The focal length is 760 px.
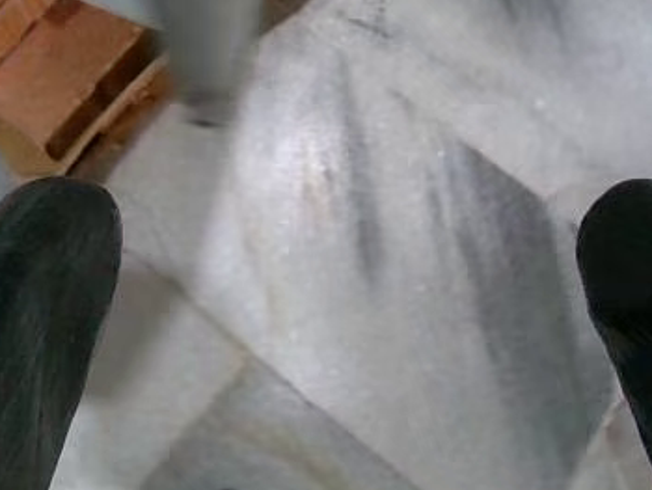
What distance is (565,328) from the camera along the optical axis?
75.3 centimetres

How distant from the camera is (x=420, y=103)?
0.785 meters

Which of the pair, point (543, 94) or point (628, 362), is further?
point (543, 94)

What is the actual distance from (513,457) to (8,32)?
60.7 cm

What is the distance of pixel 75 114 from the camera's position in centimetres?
68.4

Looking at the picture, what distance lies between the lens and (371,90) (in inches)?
30.80

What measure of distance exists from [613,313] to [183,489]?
647 mm

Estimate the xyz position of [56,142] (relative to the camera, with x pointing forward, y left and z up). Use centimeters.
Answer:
(68.7, 25.1, 9.6)

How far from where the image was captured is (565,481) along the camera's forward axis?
724 mm

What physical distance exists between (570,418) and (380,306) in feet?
0.675

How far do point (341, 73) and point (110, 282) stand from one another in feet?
2.315

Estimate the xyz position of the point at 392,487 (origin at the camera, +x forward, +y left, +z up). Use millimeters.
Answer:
(707, -60, -219)

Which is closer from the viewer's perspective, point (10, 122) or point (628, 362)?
point (628, 362)

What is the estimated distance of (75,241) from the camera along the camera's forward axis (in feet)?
0.286

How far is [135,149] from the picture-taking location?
0.741 metres

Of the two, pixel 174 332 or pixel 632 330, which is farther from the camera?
pixel 174 332

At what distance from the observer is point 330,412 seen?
0.714 m

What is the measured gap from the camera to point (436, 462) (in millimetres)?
715

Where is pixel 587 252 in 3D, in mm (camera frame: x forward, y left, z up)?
(109, -37, -1)

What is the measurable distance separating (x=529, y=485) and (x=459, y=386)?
10.7cm

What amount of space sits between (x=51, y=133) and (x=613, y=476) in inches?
23.94
